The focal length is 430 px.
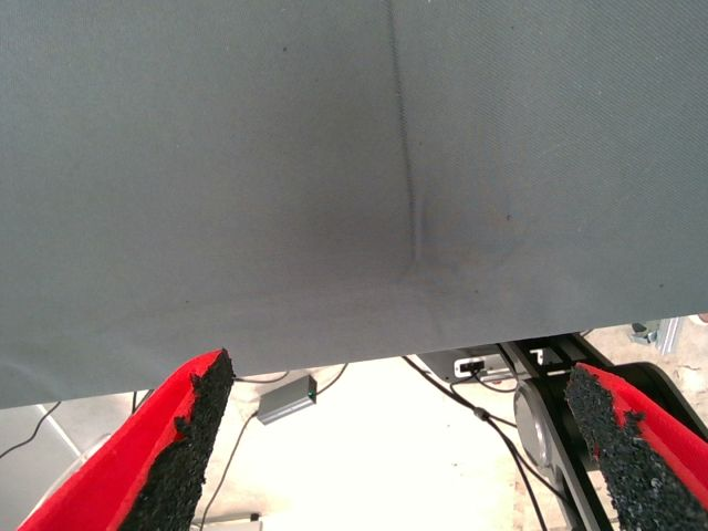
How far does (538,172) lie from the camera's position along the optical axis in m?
0.205

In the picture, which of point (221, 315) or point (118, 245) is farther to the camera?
point (221, 315)

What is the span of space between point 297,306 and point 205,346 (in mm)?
61

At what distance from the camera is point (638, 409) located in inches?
3.10

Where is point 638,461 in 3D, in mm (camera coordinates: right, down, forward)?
(49, 34, 74)

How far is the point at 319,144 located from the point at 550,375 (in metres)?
0.514

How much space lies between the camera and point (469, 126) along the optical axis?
0.192 metres

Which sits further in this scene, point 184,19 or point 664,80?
point 664,80

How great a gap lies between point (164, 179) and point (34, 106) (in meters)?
0.057

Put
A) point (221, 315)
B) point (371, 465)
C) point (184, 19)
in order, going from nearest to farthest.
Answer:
point (184, 19)
point (221, 315)
point (371, 465)

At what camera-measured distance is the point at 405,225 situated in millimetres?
215

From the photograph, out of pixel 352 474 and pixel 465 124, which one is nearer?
pixel 465 124

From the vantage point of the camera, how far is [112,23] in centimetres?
16.4

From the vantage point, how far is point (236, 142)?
19.0cm

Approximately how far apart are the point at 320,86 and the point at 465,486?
1.938 meters

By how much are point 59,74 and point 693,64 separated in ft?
0.873

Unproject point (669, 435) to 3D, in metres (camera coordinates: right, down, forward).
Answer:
(0.052, 0.028, 0.072)

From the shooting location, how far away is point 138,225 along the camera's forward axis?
0.684 ft

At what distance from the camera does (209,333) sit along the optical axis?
0.244m

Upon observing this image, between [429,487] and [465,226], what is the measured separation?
1.831 metres

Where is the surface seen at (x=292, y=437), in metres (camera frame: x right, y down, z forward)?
(-0.255, 0.623, 1.593)

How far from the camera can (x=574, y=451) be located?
0.476 meters

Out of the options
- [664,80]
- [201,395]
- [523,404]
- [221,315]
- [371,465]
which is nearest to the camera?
[201,395]
